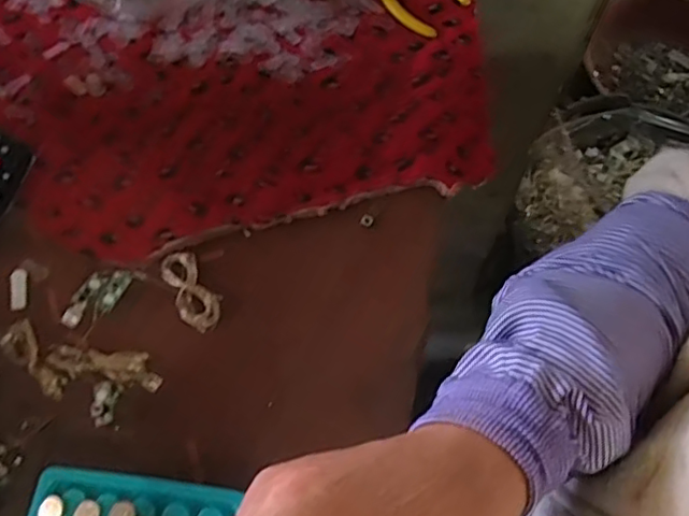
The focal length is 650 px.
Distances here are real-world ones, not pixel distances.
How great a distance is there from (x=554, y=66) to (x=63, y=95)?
0.416 meters

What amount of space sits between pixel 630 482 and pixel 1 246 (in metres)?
0.360

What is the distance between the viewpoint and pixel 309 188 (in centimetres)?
40.2

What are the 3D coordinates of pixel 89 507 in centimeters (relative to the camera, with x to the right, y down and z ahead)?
(-11.4, 11.2, 30.4)

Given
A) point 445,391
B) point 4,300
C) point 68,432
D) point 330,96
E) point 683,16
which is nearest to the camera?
point 445,391

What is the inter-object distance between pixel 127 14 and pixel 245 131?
128mm

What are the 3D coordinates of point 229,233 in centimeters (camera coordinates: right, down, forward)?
(-6.8, -1.5, 39.2)

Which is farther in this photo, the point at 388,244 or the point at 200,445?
the point at 388,244

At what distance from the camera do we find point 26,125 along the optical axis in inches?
16.66

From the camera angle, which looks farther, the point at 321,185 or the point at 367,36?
the point at 367,36

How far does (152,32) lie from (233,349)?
23.4 centimetres

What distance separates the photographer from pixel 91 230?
1.280 ft

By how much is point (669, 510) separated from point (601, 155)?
0.968 m

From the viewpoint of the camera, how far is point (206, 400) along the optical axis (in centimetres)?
36.1

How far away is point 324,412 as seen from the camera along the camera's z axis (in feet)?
1.173

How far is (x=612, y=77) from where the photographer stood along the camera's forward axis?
4.351 feet

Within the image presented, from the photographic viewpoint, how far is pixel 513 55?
58.0cm

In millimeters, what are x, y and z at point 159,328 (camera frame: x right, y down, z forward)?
(-103, 39, 372)

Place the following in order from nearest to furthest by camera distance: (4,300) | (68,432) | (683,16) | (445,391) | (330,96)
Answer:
(445,391) < (68,432) < (4,300) < (330,96) < (683,16)

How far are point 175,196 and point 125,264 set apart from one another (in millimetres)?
50

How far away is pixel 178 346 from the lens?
36.9 cm

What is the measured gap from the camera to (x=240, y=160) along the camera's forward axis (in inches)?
16.03

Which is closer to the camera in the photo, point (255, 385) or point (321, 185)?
point (255, 385)
